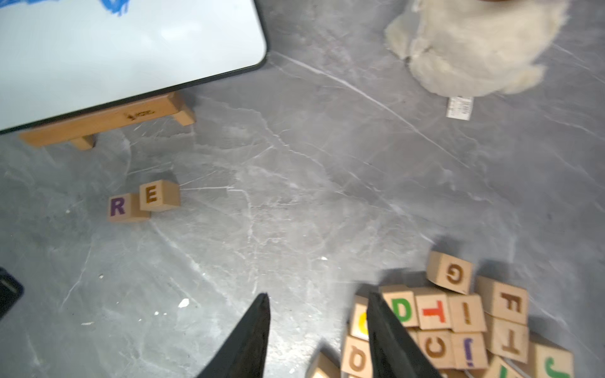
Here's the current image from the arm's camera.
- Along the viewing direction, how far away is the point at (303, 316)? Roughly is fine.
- 24cm
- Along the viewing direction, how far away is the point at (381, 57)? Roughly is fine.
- 29cm
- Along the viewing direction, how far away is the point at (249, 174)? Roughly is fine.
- 28cm
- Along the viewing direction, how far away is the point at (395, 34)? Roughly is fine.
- 27cm
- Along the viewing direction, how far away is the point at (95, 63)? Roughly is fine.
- 22cm
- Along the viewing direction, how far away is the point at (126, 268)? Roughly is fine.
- 27cm
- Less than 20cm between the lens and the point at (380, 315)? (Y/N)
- Y
